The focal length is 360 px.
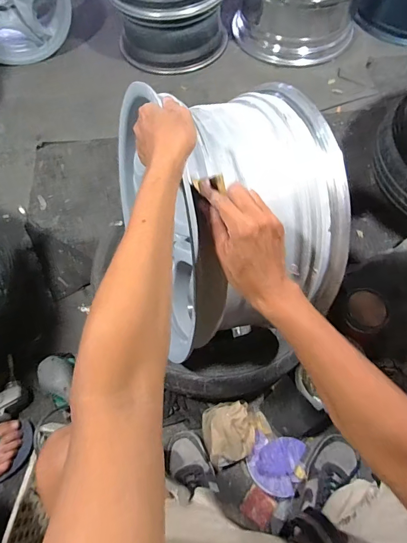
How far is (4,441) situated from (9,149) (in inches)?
34.73

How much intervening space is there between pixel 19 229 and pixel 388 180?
1056mm

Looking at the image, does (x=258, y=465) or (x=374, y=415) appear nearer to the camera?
(x=374, y=415)

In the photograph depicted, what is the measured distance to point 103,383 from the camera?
0.913ft

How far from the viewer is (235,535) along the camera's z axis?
447 mm

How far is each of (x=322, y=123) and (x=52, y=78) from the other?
43.05 inches

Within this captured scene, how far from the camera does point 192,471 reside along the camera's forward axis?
2.389 ft

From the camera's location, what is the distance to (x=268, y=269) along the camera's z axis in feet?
1.328

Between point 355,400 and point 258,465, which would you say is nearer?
point 355,400

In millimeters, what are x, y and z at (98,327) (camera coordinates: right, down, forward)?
(-85, 46, 297)

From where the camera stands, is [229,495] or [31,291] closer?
[229,495]

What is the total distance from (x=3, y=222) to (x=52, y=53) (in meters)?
0.761

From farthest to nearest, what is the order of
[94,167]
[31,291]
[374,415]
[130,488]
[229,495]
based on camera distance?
[94,167]
[31,291]
[229,495]
[374,415]
[130,488]

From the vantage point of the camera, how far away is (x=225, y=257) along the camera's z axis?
419 millimetres

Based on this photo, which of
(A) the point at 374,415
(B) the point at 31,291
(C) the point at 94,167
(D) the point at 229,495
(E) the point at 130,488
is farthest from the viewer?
(C) the point at 94,167

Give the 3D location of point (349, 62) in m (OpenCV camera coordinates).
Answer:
(0.523, -0.747, 1.301)

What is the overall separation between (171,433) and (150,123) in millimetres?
659

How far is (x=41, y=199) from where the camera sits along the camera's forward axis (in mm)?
1100

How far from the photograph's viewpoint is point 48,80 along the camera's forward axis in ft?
4.085

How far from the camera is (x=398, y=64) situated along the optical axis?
4.106 ft

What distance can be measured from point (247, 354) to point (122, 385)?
26.09 inches

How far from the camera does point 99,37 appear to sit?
151.0 cm

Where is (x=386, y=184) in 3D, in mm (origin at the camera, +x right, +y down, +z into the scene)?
(512, -244, 1019)
